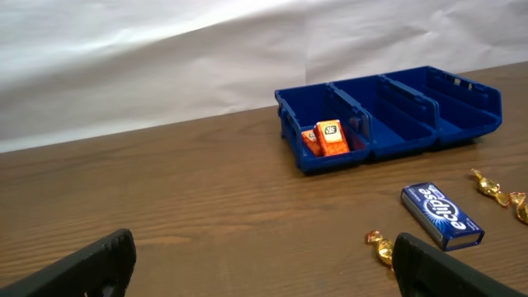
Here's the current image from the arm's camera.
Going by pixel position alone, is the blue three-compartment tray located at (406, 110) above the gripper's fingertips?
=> yes
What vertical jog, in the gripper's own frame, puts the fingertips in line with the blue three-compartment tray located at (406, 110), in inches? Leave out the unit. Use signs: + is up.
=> -2.4
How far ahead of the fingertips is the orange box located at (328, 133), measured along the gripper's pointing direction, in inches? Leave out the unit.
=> 11.8
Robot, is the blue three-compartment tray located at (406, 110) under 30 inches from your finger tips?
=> yes
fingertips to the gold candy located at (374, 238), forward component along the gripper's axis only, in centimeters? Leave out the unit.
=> 14.6
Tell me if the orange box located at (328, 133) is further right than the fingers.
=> yes
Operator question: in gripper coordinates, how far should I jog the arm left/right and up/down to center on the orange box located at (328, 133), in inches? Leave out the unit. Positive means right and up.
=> [+3.3, -3.2]
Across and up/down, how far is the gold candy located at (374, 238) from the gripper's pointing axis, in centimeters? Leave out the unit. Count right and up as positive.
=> [+11.4, -13.6]
